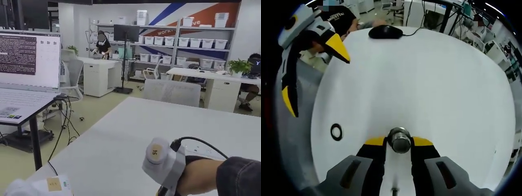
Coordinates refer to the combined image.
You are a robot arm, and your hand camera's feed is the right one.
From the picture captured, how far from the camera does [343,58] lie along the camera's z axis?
0.086 m

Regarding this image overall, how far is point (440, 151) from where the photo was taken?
0.125 metres

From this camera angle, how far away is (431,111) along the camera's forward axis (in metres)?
0.150

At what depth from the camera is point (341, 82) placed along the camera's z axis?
0.176 meters

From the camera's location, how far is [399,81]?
17.0 cm

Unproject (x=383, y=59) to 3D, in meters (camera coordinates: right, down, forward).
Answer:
(-0.026, -0.097, 0.191)

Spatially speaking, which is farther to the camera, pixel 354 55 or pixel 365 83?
pixel 354 55

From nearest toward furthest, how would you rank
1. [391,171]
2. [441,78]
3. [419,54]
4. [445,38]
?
[391,171] < [441,78] < [419,54] < [445,38]

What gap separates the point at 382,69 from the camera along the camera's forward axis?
0.181 metres

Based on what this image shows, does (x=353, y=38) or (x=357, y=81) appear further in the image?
(x=353, y=38)

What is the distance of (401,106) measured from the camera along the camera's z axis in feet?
0.508

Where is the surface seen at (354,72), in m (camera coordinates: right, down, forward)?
(-0.096, -0.066, 0.183)

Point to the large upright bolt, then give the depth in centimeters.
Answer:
(399, 141), 7.7 centimeters

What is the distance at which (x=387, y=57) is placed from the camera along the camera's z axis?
0.192 m

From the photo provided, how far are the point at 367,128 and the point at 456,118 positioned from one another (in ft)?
0.582

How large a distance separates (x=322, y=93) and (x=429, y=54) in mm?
304

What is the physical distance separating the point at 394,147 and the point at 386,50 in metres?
0.216

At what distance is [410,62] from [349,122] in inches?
7.32
